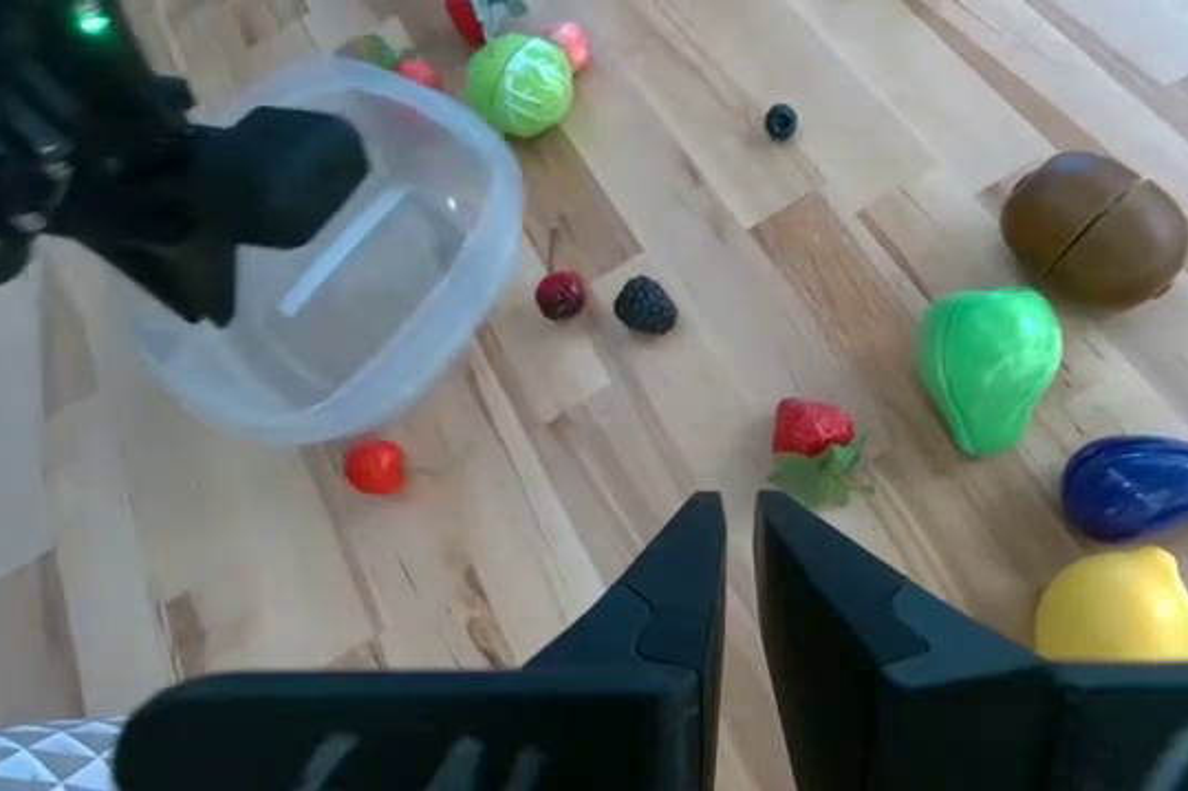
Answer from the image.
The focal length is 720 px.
[request] Does the small red ball @ (373, 466) measure wider than 0.4 in across? Reply YES or NO.
[reply] YES
[request] Please identify which of the strawberry @ (816, 430) and the dark berry @ (646, 305) is nearest the camera.
[reply] the strawberry
[request] Give the depth of the small red ball @ (373, 466) relative to the camera. Give it in inches.
[reply] 11.9 in
